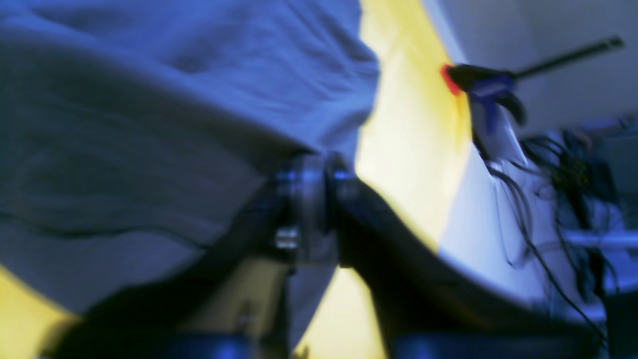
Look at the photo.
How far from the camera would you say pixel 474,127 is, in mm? The depth is 546 millimeters.
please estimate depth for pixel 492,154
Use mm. It's about 587 millimeters away.
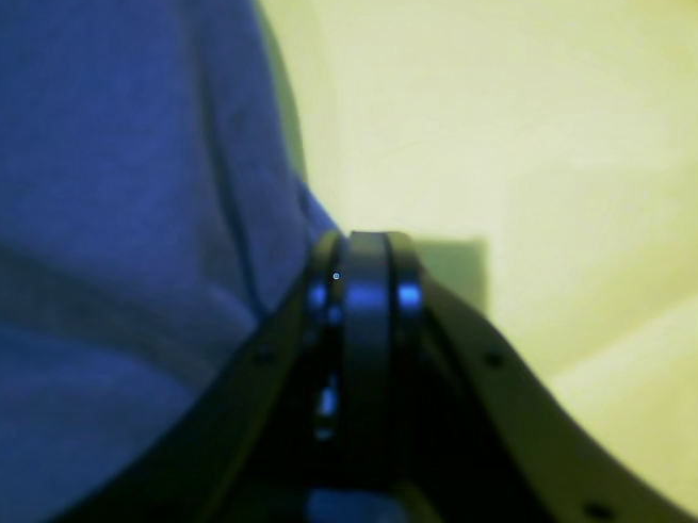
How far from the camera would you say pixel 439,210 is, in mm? The depth is 127 millimeters.
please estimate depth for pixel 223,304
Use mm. It's about 122 millimeters away.
